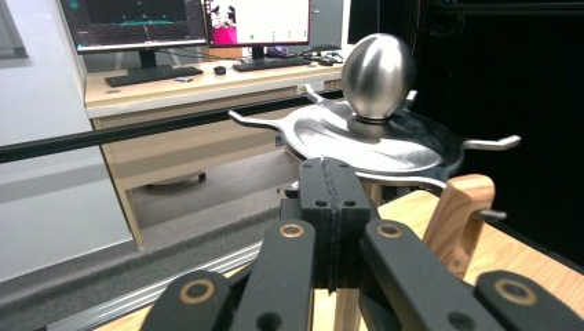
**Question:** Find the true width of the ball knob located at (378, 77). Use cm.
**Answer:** 2.9

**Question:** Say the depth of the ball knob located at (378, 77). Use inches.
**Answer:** 4.8

